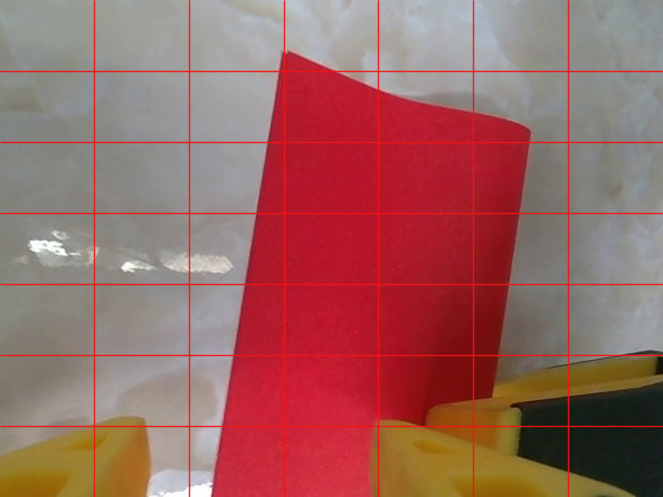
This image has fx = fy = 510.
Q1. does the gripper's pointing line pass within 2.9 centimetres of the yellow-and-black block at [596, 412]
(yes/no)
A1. no

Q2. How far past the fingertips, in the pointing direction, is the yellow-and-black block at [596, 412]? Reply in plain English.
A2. The fingertips would draw level with the yellow-and-black block at [596, 412] after a forward move of 0.5 centimetres.

